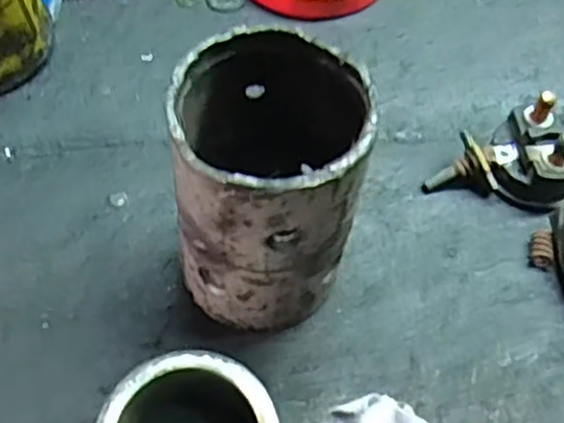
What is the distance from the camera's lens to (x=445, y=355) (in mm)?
297

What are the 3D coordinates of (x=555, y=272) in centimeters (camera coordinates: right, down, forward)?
(11.8, 2.6, 31.6)

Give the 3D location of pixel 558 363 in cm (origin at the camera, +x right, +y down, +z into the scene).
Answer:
(11.1, 6.1, 29.6)

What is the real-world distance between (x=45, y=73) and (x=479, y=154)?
0.726ft

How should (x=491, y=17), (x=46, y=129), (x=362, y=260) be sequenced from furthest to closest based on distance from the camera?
(x=491, y=17) → (x=46, y=129) → (x=362, y=260)

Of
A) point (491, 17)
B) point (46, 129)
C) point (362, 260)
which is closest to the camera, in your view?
point (362, 260)

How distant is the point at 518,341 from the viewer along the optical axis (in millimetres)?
302

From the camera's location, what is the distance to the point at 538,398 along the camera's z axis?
11.38 inches

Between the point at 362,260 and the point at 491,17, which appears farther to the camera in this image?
the point at 491,17

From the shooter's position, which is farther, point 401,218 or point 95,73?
point 95,73

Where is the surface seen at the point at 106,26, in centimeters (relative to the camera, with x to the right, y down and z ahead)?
(-9.7, -10.2, 39.1)

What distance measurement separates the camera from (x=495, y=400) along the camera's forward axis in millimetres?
288

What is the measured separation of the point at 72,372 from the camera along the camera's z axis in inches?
11.30

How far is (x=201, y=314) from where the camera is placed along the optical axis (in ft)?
0.983

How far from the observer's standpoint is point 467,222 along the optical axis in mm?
332

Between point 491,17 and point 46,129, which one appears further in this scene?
point 491,17

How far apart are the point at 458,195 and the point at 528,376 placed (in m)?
0.088

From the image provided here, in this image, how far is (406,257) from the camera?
12.64 inches

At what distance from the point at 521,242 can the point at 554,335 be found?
4.4cm

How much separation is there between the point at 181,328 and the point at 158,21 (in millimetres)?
185

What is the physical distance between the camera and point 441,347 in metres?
0.299

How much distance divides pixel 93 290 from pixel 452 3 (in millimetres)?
260

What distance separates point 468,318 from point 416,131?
10.3cm
